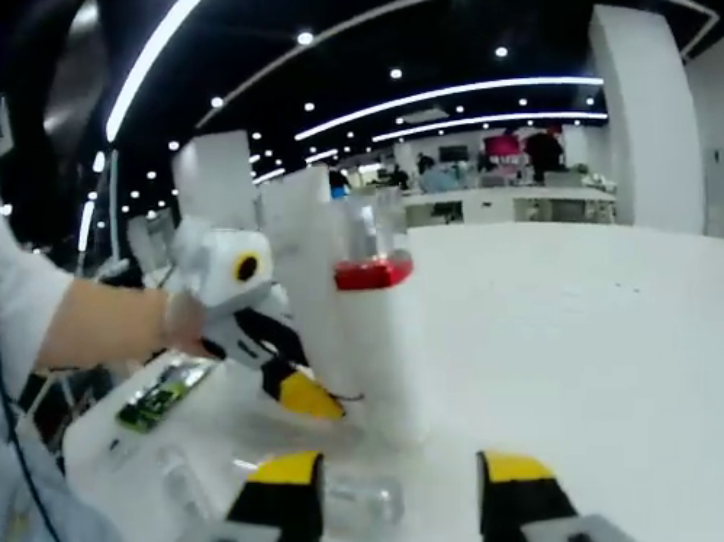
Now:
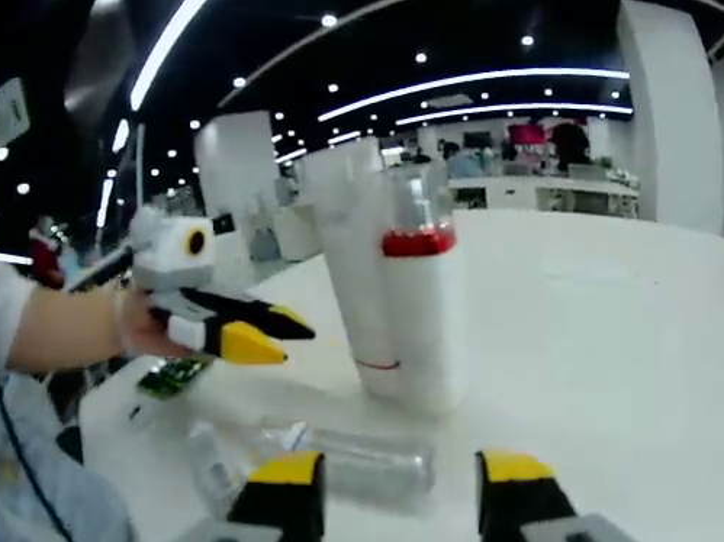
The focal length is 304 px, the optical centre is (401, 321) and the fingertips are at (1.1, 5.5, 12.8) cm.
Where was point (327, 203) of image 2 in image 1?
[281, 234]
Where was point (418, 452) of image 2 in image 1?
[385, 486]
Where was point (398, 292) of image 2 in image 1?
[353, 324]
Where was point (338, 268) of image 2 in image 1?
[296, 300]
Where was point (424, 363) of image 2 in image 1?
[386, 395]
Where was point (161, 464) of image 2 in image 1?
[140, 500]
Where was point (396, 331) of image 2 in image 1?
[356, 363]
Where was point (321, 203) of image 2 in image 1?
[276, 234]
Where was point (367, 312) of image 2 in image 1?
[327, 344]
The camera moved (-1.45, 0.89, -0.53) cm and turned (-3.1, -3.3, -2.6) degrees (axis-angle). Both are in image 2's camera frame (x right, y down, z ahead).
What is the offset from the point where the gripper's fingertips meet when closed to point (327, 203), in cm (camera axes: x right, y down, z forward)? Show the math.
In image 1: (281, 234)
Lens distortion: too large to triangulate
Depth by eye ≈ 16.7 cm
Right of the camera ≈ -4.4 cm
Down from the camera ≈ -7.0 cm
Offset = (right, down, depth) - fingertips = (-4.4, -7.0, 16.7) - (1.1, 5.5, 12.8) = (-5.5, -12.5, 3.9) cm
Would the fingertips close on that exact spot? no
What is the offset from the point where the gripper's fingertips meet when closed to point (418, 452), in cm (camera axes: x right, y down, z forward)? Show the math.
In image 1: (385, 486)
Lens distortion: too large to triangulate
Depth by eye ≈ 15.8 cm
Right of the camera ≈ 0.9 cm
Down from the camera ≈ 7.4 cm
Offset = (right, down, depth) - fingertips = (0.9, 7.4, 15.8) - (1.1, 5.5, 12.8) = (-0.2, 1.9, 3.0) cm
Would the fingertips close on that exact spot? no
